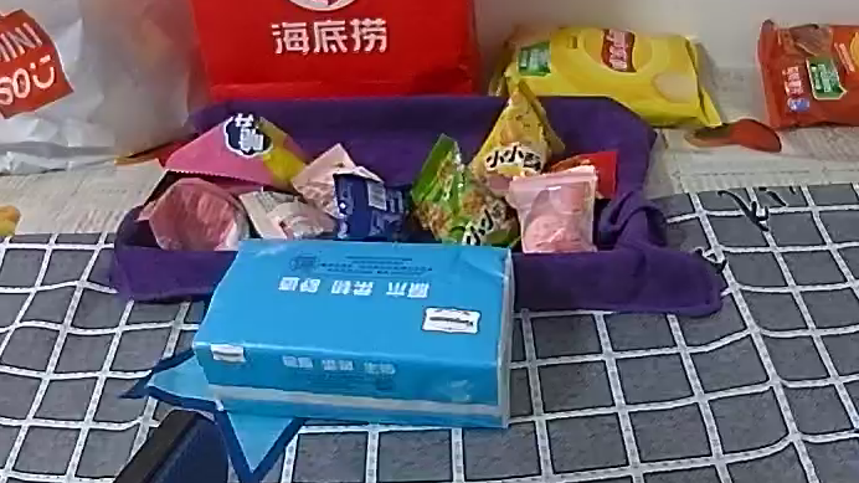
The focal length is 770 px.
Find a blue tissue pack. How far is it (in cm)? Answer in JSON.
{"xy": [365, 339], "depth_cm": 35.1}
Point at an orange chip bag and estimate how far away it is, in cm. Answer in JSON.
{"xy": [855, 78], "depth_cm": 63.9}
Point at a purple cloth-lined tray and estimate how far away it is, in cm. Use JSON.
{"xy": [620, 283], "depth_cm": 44.0}
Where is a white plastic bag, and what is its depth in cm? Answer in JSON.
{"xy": [17, 16], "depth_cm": 49.0}
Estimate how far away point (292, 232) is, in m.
0.456
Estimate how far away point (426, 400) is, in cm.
36.2
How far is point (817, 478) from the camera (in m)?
0.340
